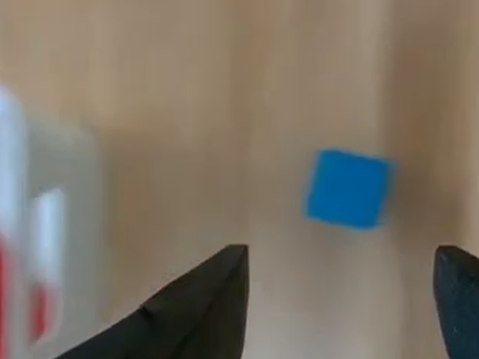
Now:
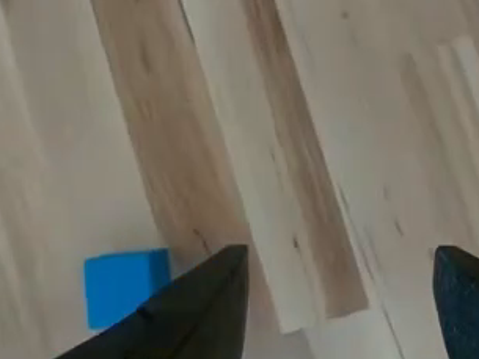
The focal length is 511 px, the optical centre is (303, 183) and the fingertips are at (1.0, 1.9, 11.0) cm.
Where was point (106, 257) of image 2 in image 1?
[337, 154]
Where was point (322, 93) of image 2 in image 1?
out of view
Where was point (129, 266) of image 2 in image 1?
[358, 169]
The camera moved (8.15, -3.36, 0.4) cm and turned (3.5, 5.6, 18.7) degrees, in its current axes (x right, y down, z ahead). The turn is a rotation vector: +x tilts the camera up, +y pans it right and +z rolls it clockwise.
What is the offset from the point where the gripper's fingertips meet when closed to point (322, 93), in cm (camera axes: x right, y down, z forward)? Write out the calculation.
In image 1: out of view, so can't triangulate
Depth: about 25.3 cm
Right of the camera = (x - centre x) * depth / focal length = (322 - 303) * 25.3 / 511 = 0.9 cm
Down from the camera = (y - centre y) * depth / focal length = (93 - 183) * 25.3 / 511 = -4.5 cm
From the fingertips = (right, down, depth) - fingertips = (0.9, -4.5, 25.3) - (1.0, 1.9, 11.0) = (-0.1, -6.4, 14.3) cm
Between the fingers? no
